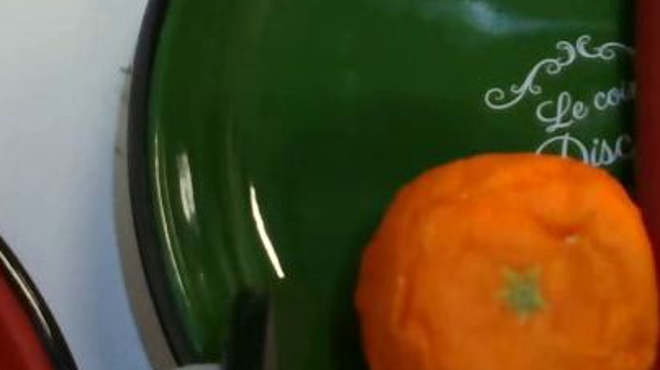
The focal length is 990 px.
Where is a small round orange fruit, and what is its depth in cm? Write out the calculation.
Pixel: (506, 297)
Edges: (361, 323), (653, 275)
Span in pixels = sqrt((653 - 361)^2 + (323 - 275)^2) = 296 px
Physical span: about 6.0 cm
Depth = focal length * physical span / span in pixels = 990 * 6.0 / 296 = 20.1 cm
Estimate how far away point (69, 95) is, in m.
0.247
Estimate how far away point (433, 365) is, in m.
0.193
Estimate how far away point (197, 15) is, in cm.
22.9
